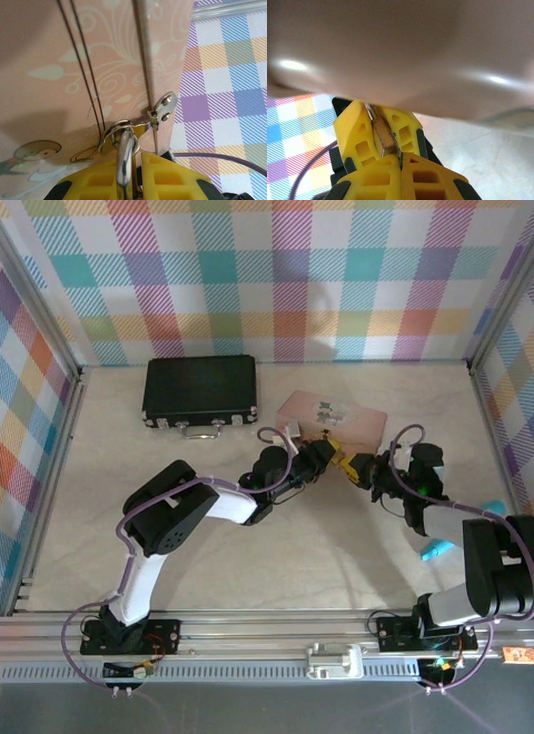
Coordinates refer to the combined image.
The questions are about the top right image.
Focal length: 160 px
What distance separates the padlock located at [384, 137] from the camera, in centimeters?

9.5 centimeters

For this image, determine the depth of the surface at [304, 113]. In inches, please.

32.3 inches

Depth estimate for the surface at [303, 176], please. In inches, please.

29.6 inches

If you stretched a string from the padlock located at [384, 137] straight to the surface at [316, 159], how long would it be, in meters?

0.818 meters

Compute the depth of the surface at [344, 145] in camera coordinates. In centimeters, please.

10.2 centimeters

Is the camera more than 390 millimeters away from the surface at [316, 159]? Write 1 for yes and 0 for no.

1

